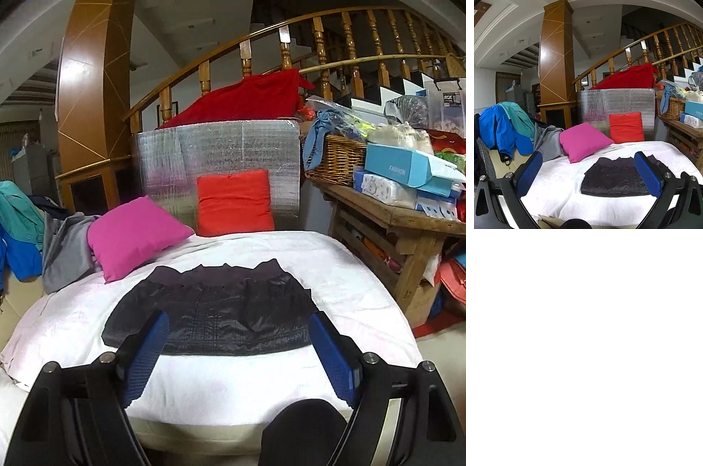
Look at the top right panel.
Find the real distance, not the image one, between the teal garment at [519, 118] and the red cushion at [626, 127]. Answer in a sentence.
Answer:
Going straight from the teal garment at [519, 118] to the red cushion at [626, 127] covers 1097 millimetres.
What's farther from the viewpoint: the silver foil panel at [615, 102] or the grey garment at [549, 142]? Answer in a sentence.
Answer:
Between the silver foil panel at [615, 102] and the grey garment at [549, 142], the greater distance from the camera belongs to the silver foil panel.
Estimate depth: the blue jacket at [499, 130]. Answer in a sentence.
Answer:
The estimated depth of the blue jacket at [499, 130] from the camera is 529 millimetres.
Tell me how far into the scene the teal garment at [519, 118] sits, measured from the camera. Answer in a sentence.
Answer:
From the viewpoint of this photo, the teal garment at [519, 118] is 791 millimetres away.
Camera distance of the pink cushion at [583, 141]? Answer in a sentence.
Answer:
Looking through the camera, the pink cushion at [583, 141] is about 839 millimetres away.
